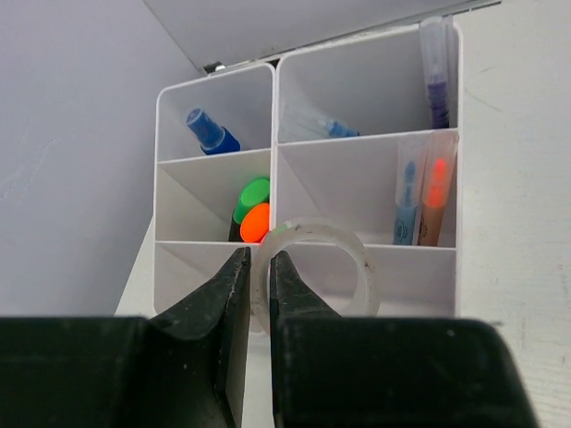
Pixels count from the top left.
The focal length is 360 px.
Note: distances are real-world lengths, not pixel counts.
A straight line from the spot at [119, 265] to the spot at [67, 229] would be 7.4 centimetres long.
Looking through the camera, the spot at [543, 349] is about 20.6 centimetres away.
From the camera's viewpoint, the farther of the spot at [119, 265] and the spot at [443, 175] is the spot at [119, 265].
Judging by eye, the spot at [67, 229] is 35.8 centimetres from the camera.
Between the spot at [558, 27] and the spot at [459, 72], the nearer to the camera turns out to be the spot at [459, 72].
